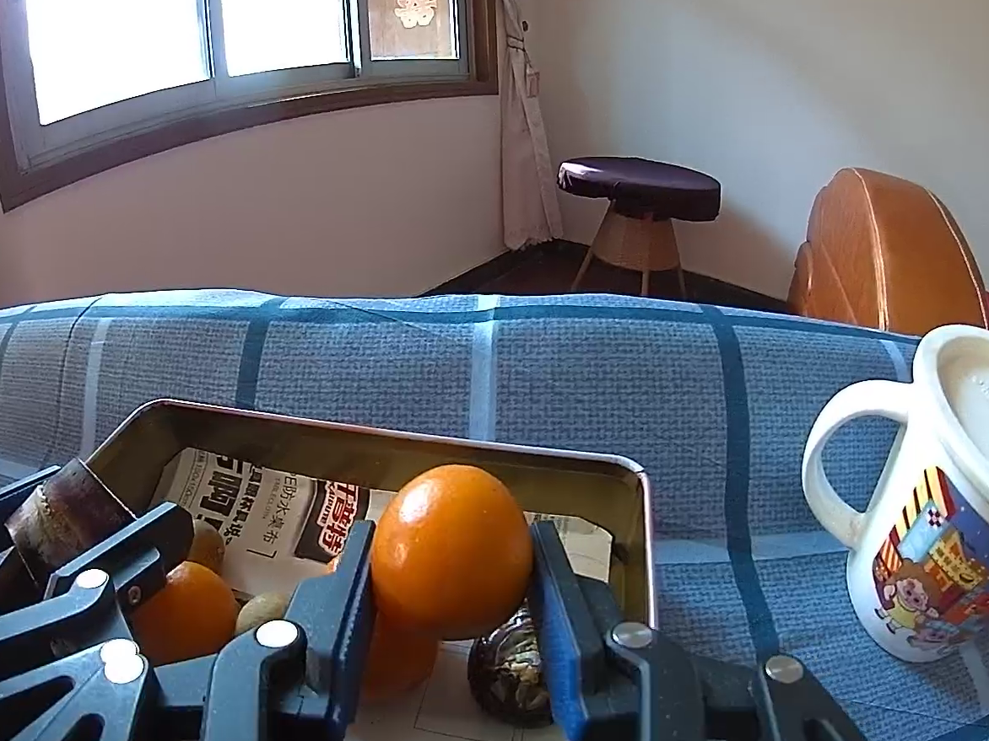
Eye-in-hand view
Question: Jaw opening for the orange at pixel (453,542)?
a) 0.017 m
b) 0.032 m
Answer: b

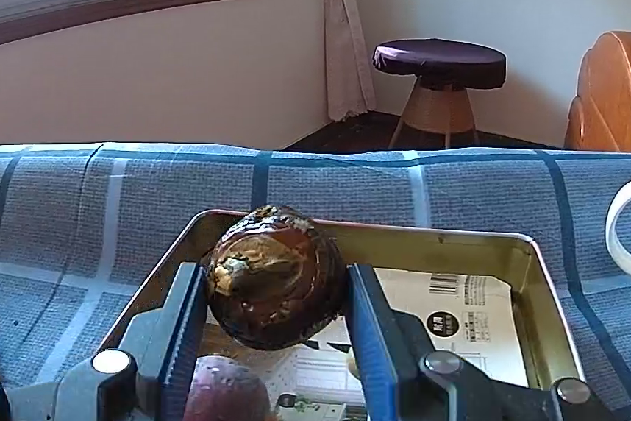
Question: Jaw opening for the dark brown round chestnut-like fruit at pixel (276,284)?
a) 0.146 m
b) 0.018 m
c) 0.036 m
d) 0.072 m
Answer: c

